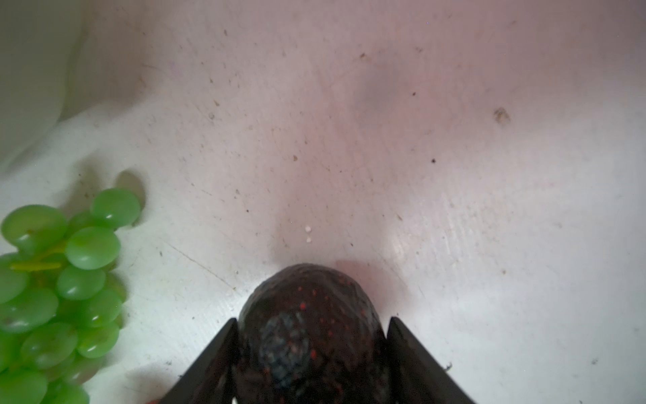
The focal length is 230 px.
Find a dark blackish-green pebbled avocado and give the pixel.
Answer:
(307, 294)

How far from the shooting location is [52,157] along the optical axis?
119mm

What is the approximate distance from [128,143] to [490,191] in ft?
0.573

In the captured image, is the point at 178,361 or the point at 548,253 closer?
the point at 548,253

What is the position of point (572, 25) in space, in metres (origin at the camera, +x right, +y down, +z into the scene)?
(0.102, -0.064, 0.088)

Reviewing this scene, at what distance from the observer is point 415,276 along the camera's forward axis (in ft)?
0.374

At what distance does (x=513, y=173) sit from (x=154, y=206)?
17.4 centimetres

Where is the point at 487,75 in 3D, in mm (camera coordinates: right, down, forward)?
(73, -48, 94)

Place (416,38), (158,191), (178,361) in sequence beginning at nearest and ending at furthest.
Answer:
(416,38) → (158,191) → (178,361)

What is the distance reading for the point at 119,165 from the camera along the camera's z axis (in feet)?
0.382

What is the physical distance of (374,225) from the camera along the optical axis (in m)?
0.111

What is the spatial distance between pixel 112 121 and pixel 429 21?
0.495ft

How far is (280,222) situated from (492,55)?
0.372 ft

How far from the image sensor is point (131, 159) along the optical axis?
0.115 m

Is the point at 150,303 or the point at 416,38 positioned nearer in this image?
the point at 416,38

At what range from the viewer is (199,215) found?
4.65 inches

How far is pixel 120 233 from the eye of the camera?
0.125 metres

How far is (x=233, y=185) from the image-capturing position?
113mm
